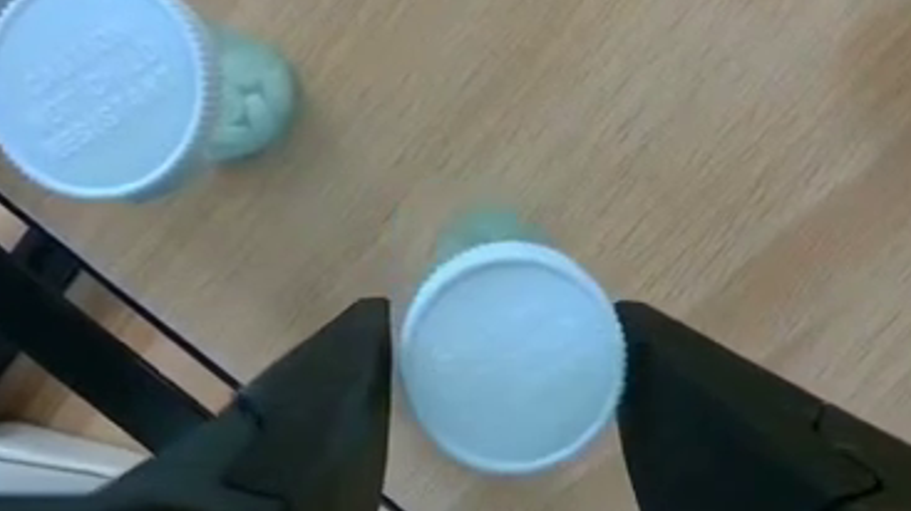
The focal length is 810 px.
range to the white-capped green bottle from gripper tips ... 1.9 centimetres
